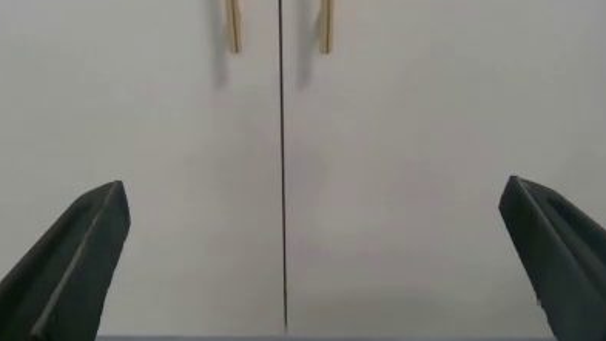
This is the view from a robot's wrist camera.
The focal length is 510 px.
Input: So how far away from us is the point at <303, 159> in this picture? Answer in centimeters. Round it. Leave out the unit.
Output: 54
Input: The point at <47, 165> and the cabinet doors at <282, 136>: distance? Answer in centimeters. Round it. Leave out the unit.
Output: 26
Input: Q: distance between the point at <84, 19> and the point at <318, 153>? Answer in centimeters. Round it. Leave out the unit.
Output: 25
Input: How much distance separates the camera from the cabinet doors at <282, 136>? Answer in centimeters. Round it. Leave out the unit.
Output: 52
Input: Which has more distance from the camera: the point at <290, 267> or the point at <47, 165>?
Output: point at <290, 267>
